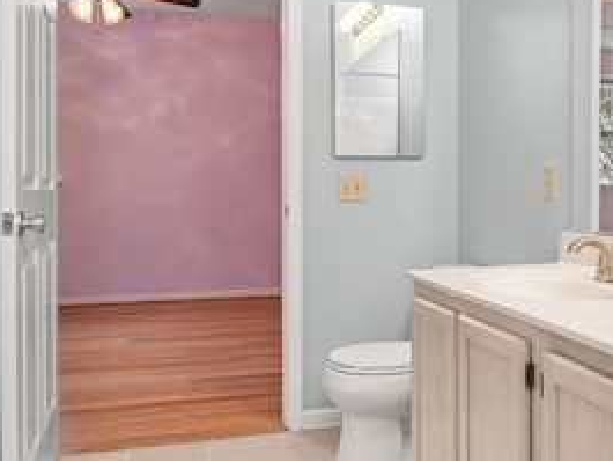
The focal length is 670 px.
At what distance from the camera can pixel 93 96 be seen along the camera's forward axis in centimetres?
586

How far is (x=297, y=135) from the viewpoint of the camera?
279 centimetres

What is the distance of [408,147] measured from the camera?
9.53ft

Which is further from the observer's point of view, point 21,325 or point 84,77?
point 84,77

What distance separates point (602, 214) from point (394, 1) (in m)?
1.42

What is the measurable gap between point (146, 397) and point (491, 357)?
93.1 inches

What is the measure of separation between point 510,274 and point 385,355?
2.47 feet

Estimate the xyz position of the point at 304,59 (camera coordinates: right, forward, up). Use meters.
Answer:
(0.01, 2.81, 0.72)

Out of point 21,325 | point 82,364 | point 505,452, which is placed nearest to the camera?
point 505,452

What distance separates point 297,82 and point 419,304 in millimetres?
1265

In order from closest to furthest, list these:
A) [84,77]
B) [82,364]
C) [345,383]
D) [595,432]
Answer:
1. [595,432]
2. [345,383]
3. [82,364]
4. [84,77]

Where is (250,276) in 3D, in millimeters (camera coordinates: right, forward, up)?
(-458, 6345, -414)

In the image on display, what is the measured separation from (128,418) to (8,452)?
131cm

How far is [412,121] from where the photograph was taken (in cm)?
290

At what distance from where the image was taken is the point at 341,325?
291 cm

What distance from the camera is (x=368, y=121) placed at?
287 centimetres

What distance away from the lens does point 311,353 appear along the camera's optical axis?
9.48 ft

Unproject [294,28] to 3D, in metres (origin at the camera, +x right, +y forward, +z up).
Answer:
(-0.03, 2.76, 0.83)

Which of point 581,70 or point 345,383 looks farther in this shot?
point 345,383

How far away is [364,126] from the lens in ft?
9.42

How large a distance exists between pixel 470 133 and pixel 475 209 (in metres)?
0.33

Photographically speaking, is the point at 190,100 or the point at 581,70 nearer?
the point at 581,70

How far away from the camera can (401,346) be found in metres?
2.59
